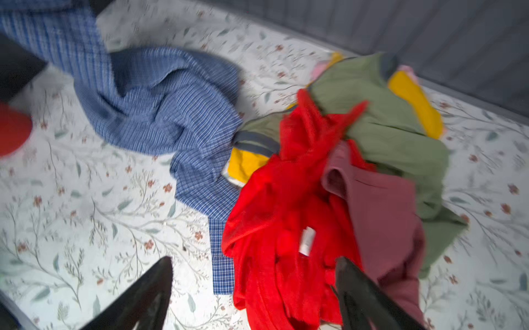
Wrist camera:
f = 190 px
Centering the claw on the bright red garment @ (283, 281) means moving it 35mm to the right and 127mm down.
From where the picture was taken, the bright red garment @ (283, 281) is about 216mm away.
To line the gripper up with the dusty-pink garment @ (379, 196), it needs to move 152mm to the right.
Only counting the approach direction, the dusty-pink garment @ (379, 196) is forward of the fingertip plane by 120mm.
